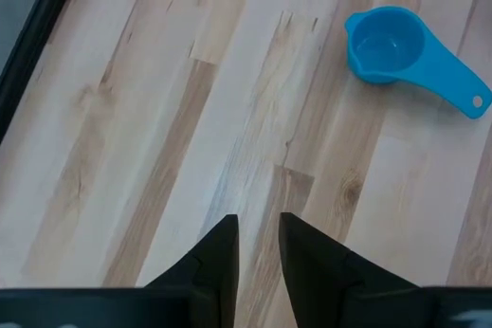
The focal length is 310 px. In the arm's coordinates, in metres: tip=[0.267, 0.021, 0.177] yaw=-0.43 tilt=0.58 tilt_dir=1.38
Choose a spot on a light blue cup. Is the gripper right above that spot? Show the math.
Light blue cup: pixel (402, 52)
Going straight down, the gripper lands at: (272, 235)
Error right in the image ≈ 0.128 m
Error up in the image ≈ 0.169 m
Image right, in the arm's axes = (cos(yaw), sin(yaw)) = (cos(-0.43), sin(-0.43)) = (0.909, -0.417)
Image up, in the arm's axes = (-sin(yaw), cos(yaw)) = (0.417, 0.909)
Move = error right · image right + error up · image up = 0.128 · (0.909, -0.417) + 0.169 · (0.417, 0.909) = (0.187, 0.100) m
Goal = tip + move = (0.267, 0.021) + (0.187, 0.100) = (0.454, 0.121) m
Length of the move = √(0.187² + 0.100²) = 0.212 m
Lined up (within 0.02 m)? 0.212 ≥ 0.02, so no
